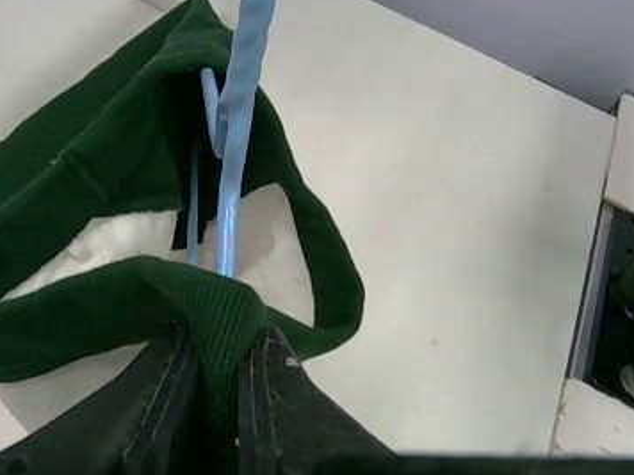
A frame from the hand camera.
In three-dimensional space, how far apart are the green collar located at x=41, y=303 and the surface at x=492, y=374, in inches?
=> 15.2 inches
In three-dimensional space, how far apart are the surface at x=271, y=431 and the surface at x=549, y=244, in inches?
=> 21.0 inches
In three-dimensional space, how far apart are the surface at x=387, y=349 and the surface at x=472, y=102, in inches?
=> 12.1 inches
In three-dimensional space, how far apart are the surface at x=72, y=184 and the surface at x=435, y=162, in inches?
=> 17.9 inches
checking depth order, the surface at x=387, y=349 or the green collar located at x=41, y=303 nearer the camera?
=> the green collar located at x=41, y=303
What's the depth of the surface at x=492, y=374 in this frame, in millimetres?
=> 483 millimetres
